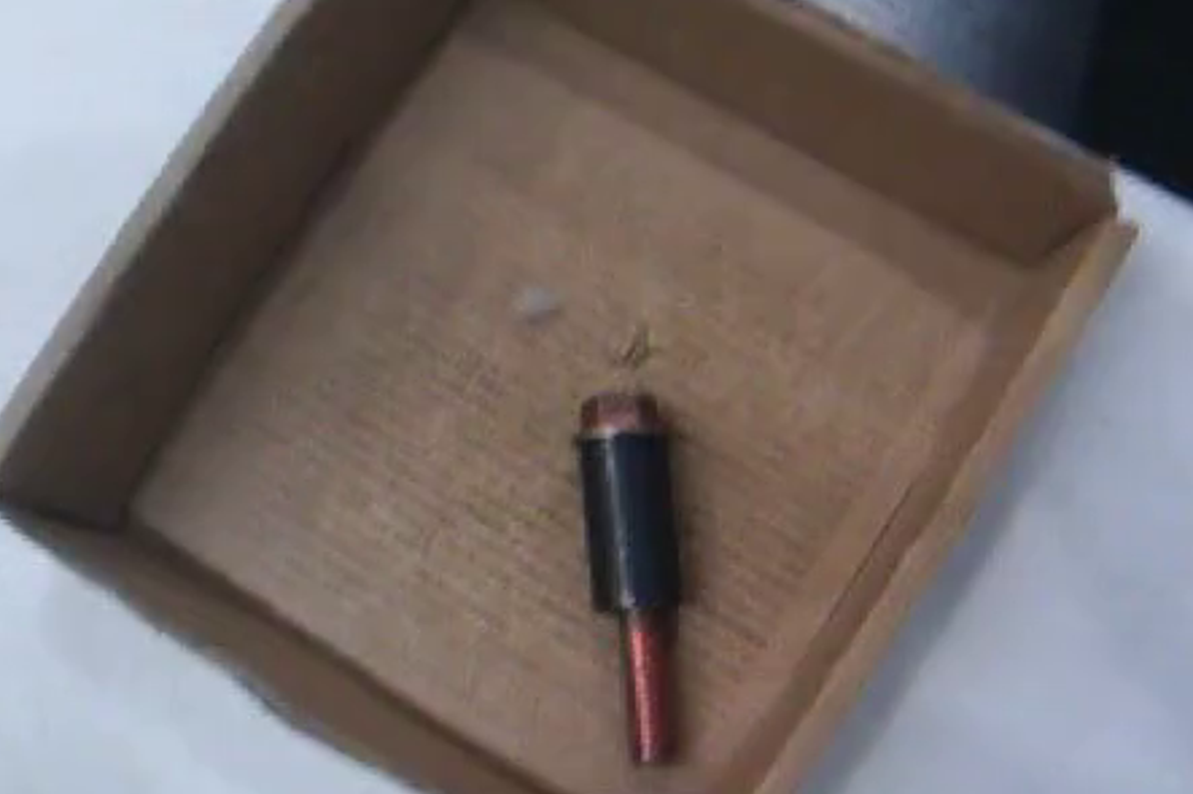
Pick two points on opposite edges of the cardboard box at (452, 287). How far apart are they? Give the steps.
Real span ≈ 15.9 cm
Edge pixels: (198, 127), (922, 584)
Span in the image = sqrt((922 - 198)^2 + (584 - 127)^2) = 856 px
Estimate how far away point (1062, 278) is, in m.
0.238
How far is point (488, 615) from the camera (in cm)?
27.1
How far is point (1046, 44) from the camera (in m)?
0.283
